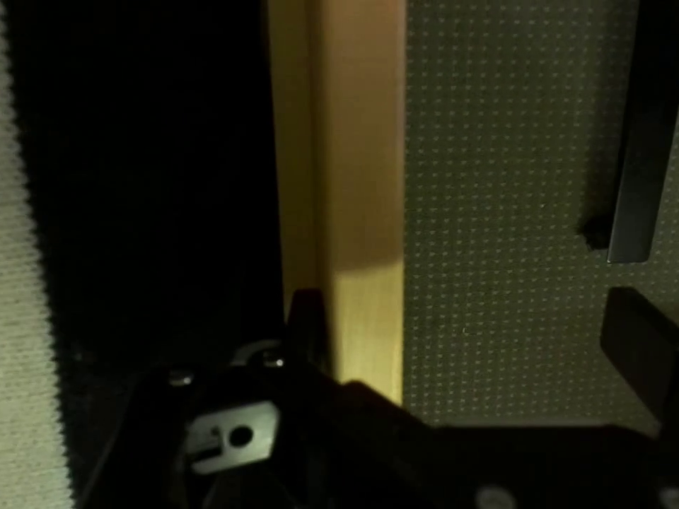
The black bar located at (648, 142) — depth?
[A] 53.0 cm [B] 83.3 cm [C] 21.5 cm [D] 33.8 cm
[B]
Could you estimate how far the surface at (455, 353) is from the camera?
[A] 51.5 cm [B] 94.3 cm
[B]
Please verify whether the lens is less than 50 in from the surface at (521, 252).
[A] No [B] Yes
[B]
